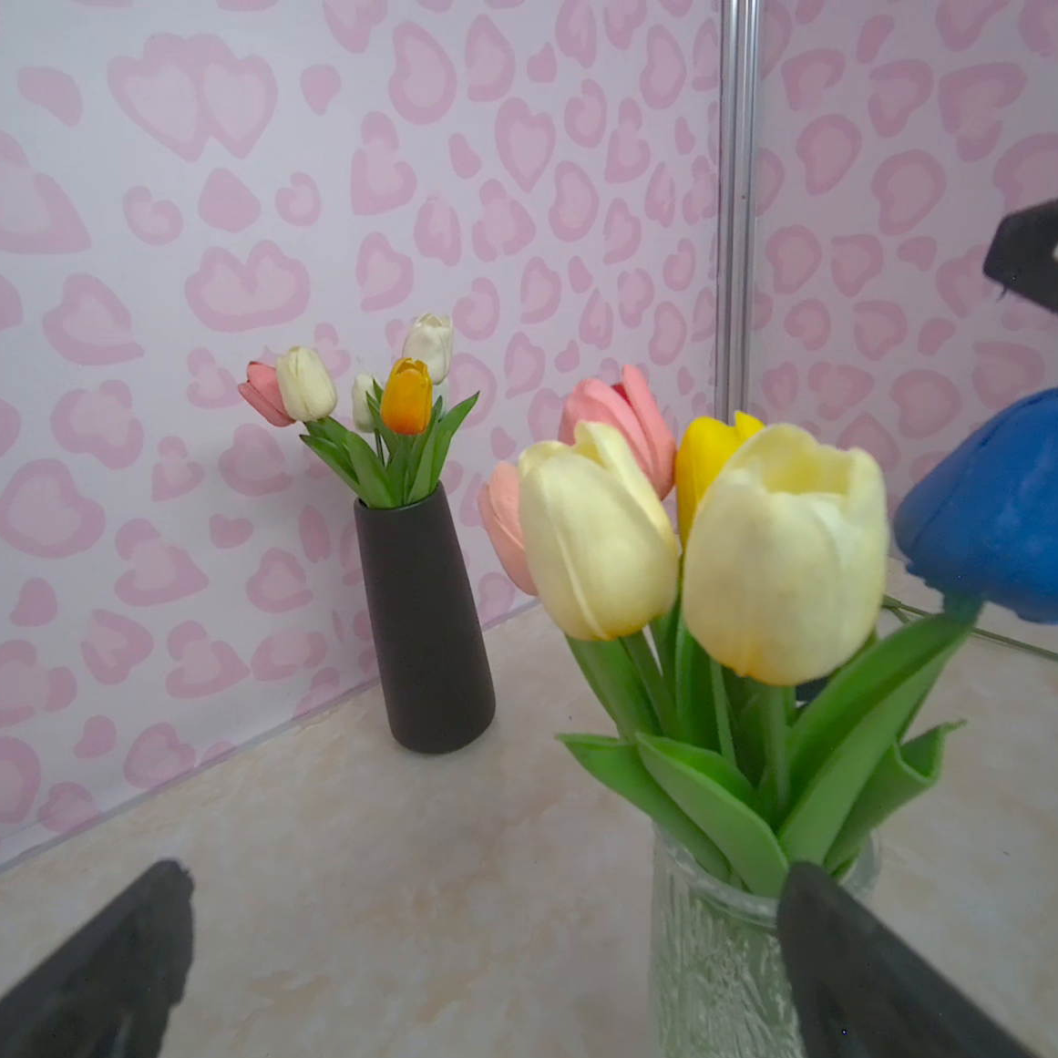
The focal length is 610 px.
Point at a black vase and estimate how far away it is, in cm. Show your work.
Position in the image: (436, 681)
Endpoints: (401, 507), (450, 751)
Size in the image = √((450 − 401)² + (751 − 507)²) = 249 px
True size ≈ 20.3 cm
Depth = focal length × true size ÷ size in the image = 610 × 20.3 ÷ 249 = 49.7 cm
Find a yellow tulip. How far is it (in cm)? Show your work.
Position in the image: (788, 537)
Endpoints: (747, 675), (827, 447)
Size in the image = √((827 − 747)² + (675 − 447)²) = 242 px
True size ≈ 4.0 cm
Depth = focal length × true size ÷ size in the image = 610 × 4.0 ÷ 242 = 10.1 cm
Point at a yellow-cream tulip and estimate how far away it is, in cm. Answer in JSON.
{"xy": [710, 438], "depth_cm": 17.6}
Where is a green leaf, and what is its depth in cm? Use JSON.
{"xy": [600, 757], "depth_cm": 14.2}
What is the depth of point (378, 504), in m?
0.450
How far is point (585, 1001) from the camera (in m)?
0.342
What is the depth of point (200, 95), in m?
0.465
